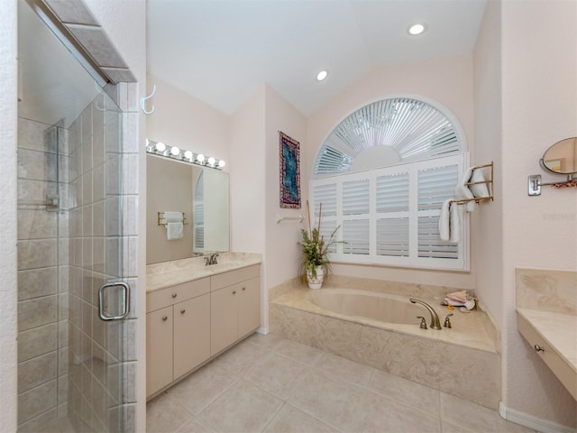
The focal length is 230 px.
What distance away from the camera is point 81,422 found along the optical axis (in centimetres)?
124

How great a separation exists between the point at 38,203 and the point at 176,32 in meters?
1.61

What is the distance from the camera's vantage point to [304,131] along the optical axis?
3305 mm

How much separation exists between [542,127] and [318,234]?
2.27 m

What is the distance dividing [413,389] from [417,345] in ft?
1.00

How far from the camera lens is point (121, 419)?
1.24 m

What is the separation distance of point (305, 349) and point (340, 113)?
9.54 ft

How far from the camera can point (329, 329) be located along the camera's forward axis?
217cm

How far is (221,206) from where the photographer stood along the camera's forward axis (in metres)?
2.69

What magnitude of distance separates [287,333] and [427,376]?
1291 millimetres

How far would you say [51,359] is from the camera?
4.14ft

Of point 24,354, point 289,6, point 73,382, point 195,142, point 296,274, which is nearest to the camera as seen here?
point 24,354

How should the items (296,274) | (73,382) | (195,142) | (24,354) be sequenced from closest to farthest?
(24,354), (73,382), (195,142), (296,274)

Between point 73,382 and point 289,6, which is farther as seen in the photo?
point 289,6

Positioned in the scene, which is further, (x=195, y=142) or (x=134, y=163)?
(x=195, y=142)

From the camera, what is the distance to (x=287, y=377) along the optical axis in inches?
73.0

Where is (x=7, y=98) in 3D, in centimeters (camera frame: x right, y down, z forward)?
(-72, -30, 58)

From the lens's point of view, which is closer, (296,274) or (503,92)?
(503,92)

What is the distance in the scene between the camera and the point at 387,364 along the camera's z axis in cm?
189

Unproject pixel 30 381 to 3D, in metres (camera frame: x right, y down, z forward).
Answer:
(-1.28, 0.81, 1.12)

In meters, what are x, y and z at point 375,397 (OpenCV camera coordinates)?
(0.63, 1.30, 1.64)

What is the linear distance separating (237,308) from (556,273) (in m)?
2.36

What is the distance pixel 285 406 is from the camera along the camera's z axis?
1571 millimetres
